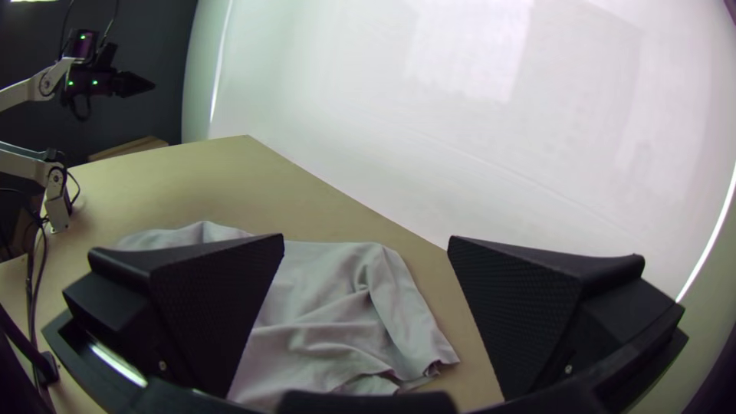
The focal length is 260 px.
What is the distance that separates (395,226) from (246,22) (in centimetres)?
96.1

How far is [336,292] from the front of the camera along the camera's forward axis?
36.7cm

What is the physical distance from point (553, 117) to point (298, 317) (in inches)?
21.51

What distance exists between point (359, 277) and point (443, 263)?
0.202m

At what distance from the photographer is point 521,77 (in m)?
0.421

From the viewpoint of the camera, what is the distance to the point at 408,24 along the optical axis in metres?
0.525

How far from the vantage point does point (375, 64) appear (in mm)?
591

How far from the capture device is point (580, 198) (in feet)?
1.277

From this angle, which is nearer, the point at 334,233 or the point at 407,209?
the point at 334,233

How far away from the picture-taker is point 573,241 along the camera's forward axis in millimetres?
404

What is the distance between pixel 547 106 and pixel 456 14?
0.267m

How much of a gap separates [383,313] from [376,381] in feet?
0.354

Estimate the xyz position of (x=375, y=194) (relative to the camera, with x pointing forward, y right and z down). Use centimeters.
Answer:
(65.3, 2.1, 4.8)

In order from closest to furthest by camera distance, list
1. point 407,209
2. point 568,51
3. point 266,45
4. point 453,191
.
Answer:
point 568,51
point 453,191
point 407,209
point 266,45

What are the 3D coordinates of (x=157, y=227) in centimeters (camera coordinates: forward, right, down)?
(36.4, -38.4, 9.6)

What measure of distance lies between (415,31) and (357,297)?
537 millimetres

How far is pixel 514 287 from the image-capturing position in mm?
61

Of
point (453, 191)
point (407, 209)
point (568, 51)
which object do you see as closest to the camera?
point (568, 51)

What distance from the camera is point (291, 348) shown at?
0.249 m

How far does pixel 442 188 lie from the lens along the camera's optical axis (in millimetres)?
555

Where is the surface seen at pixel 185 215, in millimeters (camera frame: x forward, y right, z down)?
(424, -357, 79)

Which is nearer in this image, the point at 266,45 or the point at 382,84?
the point at 382,84

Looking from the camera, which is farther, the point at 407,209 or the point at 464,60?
the point at 407,209
